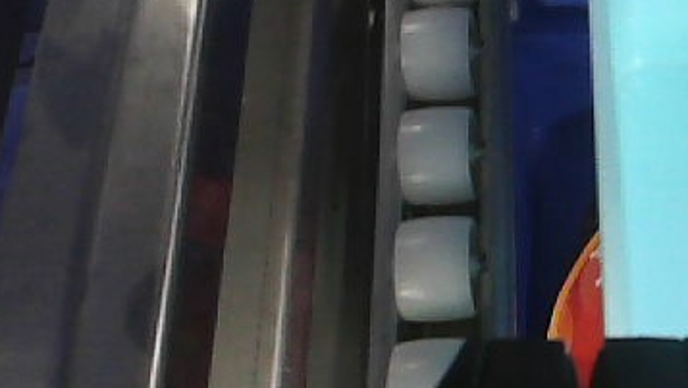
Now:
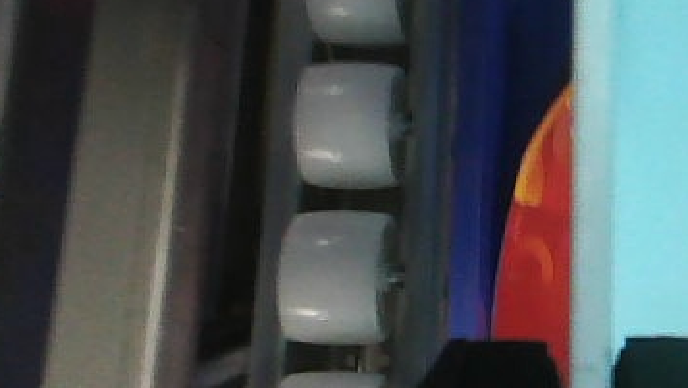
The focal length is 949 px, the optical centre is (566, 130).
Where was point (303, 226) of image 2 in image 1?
[400, 354]
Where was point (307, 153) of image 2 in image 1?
[403, 294]
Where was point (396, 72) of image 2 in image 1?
[470, 222]
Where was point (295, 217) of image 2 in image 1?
[392, 347]
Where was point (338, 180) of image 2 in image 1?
[426, 315]
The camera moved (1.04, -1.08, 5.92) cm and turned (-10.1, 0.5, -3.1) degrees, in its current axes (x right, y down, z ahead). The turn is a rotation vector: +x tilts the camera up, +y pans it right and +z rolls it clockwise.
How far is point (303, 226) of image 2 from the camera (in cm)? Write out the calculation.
In image 1: (400, 354)
Lens distortion: small
With the camera's turn undone = (400, 354) rotated by (10.1, -0.5, 3.1) degrees = (388, 174)
Disparity in x = 388 - 303 = 85 px
Pixels from centre = 388 - 566 = -178 px
Depth = (focal length * move right - pixels from centre * move ahead) / disparity = (949 * 1.04 - (-178) * 5.92) / 85 = (986.96 - (-1053.76)) / 85 = 2040.72 / 85 = 24.0 cm
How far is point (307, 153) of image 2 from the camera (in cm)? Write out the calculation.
In image 1: (403, 294)
Lens distortion: small
With the camera's turn undone = (403, 294) rotated by (10.1, -0.5, 3.1) degrees = (393, 116)
Disparity in x = 393 - 307 = 86 px
Pixels from centre = 393 - 566 = -173 px
Depth = (focal length * move right - pixels from centre * move ahead) / disparity = (949 * 1.04 - (-173) * 5.92) / 86 = (986.96 - (-1024.16)) / 86 = 2011.12 / 86 = 23.4 cm
